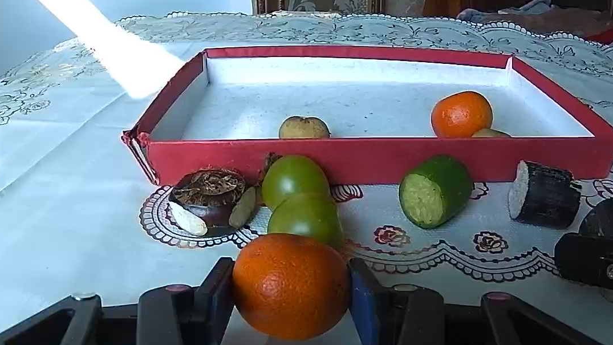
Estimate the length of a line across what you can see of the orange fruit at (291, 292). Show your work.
Real span ≈ 3.4 cm
Edges: (291, 234), (291, 339)
Span in pixels = 339 - 234 = 105 px
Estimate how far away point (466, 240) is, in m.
0.203
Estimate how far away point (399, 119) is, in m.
0.324
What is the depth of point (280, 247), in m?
0.134
